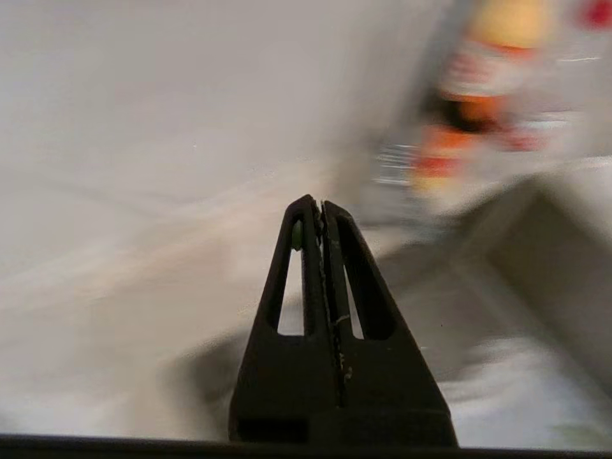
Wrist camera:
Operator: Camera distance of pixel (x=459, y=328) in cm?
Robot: ~62.5 cm
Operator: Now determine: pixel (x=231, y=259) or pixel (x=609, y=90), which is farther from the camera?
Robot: pixel (x=609, y=90)
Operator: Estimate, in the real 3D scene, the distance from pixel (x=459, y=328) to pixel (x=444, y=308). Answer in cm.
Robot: ~3.6 cm
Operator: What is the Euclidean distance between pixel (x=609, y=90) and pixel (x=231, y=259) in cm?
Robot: ~56.1 cm
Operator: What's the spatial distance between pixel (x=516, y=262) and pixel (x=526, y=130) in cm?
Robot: ~28.1 cm
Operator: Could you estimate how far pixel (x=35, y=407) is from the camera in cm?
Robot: ~32.4 cm
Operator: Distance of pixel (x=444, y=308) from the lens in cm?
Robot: ~64.3 cm
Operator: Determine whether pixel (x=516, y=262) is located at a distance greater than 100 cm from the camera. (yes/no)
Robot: no
